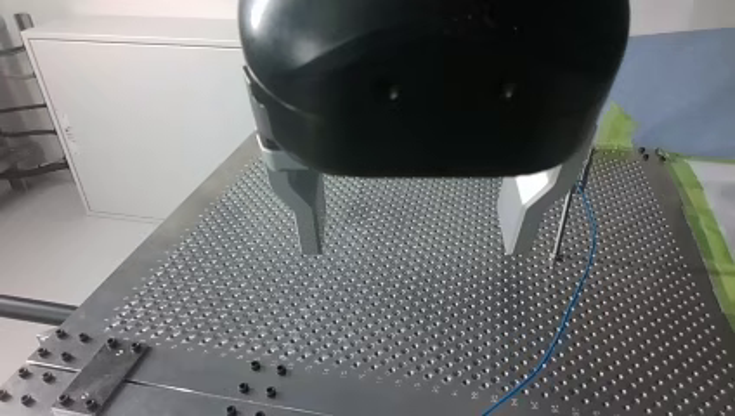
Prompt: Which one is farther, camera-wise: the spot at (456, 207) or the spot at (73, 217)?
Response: The spot at (73, 217)

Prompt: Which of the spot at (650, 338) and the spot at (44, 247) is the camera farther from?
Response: The spot at (44, 247)

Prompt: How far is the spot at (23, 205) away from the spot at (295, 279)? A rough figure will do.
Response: 2.0 metres

